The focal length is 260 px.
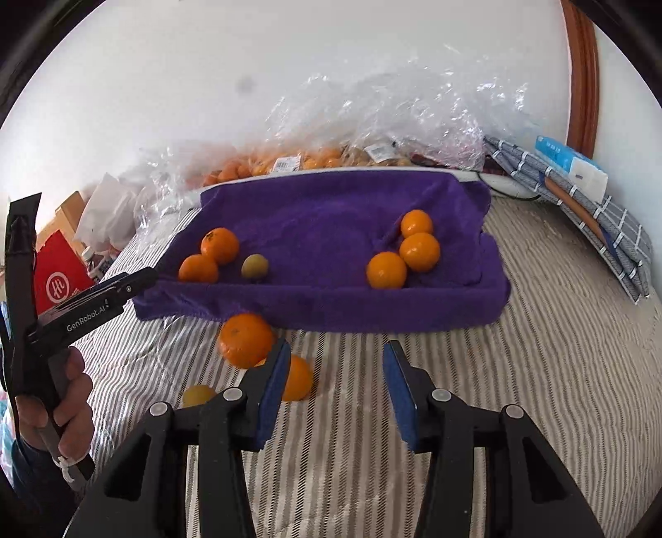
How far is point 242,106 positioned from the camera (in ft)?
1.295

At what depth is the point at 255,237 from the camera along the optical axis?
0.287 meters

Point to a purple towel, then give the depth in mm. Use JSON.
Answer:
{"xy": [331, 215], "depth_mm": 291}

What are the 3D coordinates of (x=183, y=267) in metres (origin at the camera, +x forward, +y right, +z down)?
(0.212, -0.146, -0.013)

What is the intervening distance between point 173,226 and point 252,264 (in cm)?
26.1

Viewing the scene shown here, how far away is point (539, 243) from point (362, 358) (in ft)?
0.825

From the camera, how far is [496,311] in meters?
0.161

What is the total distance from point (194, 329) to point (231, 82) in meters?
0.467

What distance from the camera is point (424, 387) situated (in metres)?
0.082

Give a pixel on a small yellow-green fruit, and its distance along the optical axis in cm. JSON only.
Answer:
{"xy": [255, 266], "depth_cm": 22.6}

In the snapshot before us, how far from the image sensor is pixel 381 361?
171 millimetres

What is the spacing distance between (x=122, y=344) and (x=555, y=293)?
0.459m

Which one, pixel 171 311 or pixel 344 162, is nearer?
pixel 171 311

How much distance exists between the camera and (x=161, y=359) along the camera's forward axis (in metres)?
0.190

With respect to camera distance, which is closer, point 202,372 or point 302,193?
point 202,372

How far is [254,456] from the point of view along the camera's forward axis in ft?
0.424

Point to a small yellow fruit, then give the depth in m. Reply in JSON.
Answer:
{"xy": [197, 395], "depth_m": 0.144}

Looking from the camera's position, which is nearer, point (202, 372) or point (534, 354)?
point (534, 354)

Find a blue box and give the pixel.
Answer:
(566, 166)

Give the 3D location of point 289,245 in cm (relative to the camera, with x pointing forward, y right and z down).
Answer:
(26.7, -5.0, -3.9)

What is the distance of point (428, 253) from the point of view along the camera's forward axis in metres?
0.192
